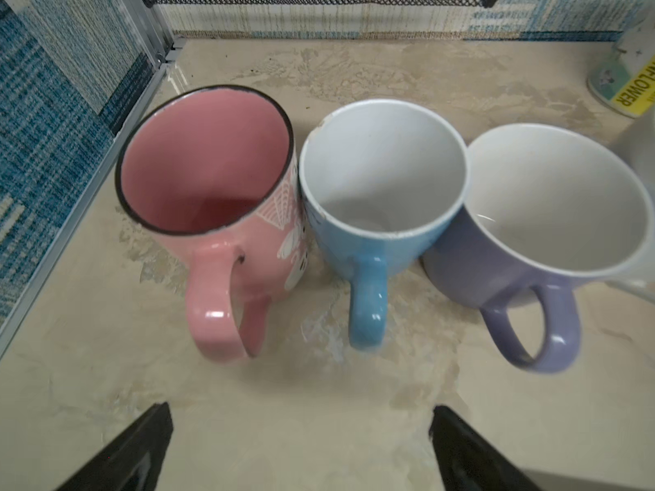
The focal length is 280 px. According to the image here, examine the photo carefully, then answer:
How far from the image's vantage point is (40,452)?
6.69 inches

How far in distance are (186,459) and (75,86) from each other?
39.0 centimetres

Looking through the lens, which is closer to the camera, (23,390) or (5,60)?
(23,390)

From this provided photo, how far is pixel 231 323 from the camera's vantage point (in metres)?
0.103

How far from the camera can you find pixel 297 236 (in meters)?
0.160

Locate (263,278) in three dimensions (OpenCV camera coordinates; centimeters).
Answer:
(-3.9, 1.8, 16.0)

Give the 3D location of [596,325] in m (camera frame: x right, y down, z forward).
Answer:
(0.182, 0.051, 0.209)

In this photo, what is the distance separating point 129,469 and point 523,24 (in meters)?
0.518

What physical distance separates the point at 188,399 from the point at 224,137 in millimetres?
167

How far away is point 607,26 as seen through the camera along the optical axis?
35.9 cm

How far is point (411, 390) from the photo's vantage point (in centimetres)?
19.0

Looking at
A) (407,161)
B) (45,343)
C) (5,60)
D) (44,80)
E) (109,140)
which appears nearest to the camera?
(407,161)

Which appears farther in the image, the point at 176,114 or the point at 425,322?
the point at 425,322

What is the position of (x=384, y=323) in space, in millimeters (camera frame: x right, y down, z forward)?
(24, 31, 124)

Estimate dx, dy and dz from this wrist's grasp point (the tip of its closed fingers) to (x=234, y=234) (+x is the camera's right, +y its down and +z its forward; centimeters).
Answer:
(-2.9, -5.2, 1.6)

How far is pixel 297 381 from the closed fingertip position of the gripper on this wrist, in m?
0.104

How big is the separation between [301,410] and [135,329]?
14.0 cm

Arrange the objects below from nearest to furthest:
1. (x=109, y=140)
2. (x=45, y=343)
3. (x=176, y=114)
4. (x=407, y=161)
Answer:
(x=176, y=114) → (x=407, y=161) → (x=45, y=343) → (x=109, y=140)

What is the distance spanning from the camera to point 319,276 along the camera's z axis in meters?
0.222

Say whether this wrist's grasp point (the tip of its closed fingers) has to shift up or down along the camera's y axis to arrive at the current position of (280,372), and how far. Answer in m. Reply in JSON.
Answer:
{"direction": "down", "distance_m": 0.035}

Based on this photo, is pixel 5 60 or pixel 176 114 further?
pixel 5 60

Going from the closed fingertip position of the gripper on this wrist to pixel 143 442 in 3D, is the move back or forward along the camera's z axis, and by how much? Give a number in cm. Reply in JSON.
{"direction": "back", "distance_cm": 2.2}

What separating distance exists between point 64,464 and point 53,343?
82mm

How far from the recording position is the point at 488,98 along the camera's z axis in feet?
0.996

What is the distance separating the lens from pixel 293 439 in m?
0.177

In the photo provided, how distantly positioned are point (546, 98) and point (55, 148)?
0.535 metres

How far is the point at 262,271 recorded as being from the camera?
15.2 centimetres
